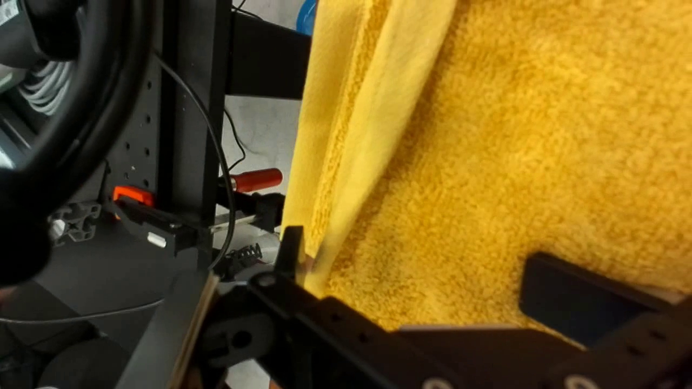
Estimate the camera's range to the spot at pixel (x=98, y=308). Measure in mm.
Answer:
Looks like 388 millimetres.
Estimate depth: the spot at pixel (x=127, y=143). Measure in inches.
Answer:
Approximately 12.1 inches.
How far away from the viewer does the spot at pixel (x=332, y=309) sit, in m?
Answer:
It's roughly 0.092 metres from the lens.
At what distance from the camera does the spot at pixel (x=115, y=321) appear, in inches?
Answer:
Somewhere near 14.9 inches.
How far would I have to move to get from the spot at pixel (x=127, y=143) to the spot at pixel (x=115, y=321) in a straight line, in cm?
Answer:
My estimate is 18.2 centimetres.
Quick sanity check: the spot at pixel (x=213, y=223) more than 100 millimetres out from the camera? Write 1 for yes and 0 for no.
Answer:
1
